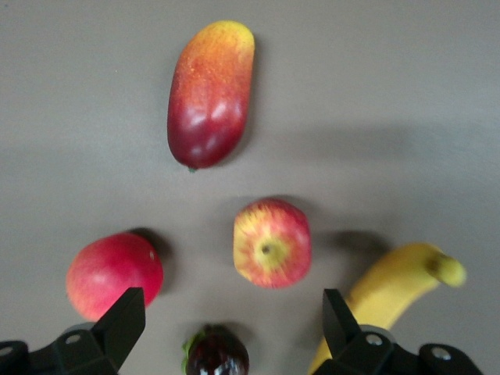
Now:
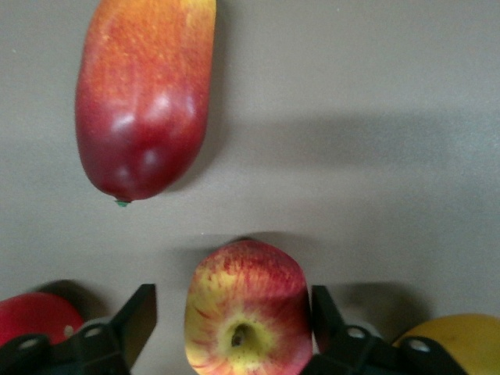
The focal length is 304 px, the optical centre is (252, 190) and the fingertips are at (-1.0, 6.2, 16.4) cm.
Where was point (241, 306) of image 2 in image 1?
[269, 229]
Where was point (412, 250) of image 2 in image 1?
[380, 211]
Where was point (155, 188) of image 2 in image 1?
[214, 161]
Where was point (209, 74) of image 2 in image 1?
[250, 90]
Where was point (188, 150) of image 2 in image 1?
[236, 137]
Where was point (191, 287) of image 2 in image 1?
[237, 221]
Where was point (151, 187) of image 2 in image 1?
[211, 160]
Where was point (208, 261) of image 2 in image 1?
[245, 208]
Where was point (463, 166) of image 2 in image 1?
[417, 158]
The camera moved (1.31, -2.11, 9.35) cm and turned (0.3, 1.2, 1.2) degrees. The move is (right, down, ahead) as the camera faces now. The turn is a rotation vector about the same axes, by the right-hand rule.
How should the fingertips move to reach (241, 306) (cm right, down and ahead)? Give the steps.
Match in image 1: (269, 229)
Lens distortion: small
With the camera's turn undone = (269, 229) rotated by (-0.3, -1.2, -1.2) degrees = (263, 230)
Disparity in y = 230 − 306 = -76 px
Pixels from centre = 230 − 190 = 40 px
Depth = (focal length × move down − pixels from centre × move ahead) ÷ disparity = (304 × (-2.11) − 40 × 9.35) ÷ (-76) = (-641.44 − 374) ÷ (-76) = -1015.44 ÷ (-76) = 13.4 cm
Right of the camera = (x − centre x) × depth ÷ focal length = (241 − 252) × 13.4 ÷ 304 = -0.5 cm
Down from the camera = (y − centre y) × depth ÷ focal length = (306 − 190) × 13.4 ÷ 304 = 5.1 cm
From the fingertips = (right, down, depth) − fingertips = (-0.5, 5.1, 13.4) − (-1.0, 6.2, 16.4) = (0.5, -1.1, -3.0) cm
Is that point where the fingertips would close? maybe
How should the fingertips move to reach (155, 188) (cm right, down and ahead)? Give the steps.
Match in image 1: (214, 161)
Lens distortion: small
With the camera's turn undone = (214, 161) rotated by (-0.3, -1.2, -1.2) degrees = (207, 163)
Disparity in x = 207 − 155 = 52 px
Pixels from centre = 207 − 252 = -45 px
Depth = (focal length × move right − pixels from centre × move ahead) ÷ disparity = (304 × 1.31 − (-45) × 9.35) ÷ 52 = (398.24 − (-420.75)) ÷ 52 = 818.99 ÷ 52 = 15.7 cm
Right of the camera = (x − centre x) × depth ÷ focal length = (155 − 252) × 15.7 ÷ 304 = -5.0 cm
Down from the camera = (y − centre y) × depth ÷ focal length = (188 − 190) × 15.7 ÷ 304 = -0.1 cm
From the fingertips = (right, down, depth) − fingertips = (-5.0, -0.1, 15.7) − (-1.0, 6.2, 16.4) = (-4.0, -6.3, -0.7) cm
Is that point where the fingertips would close? no
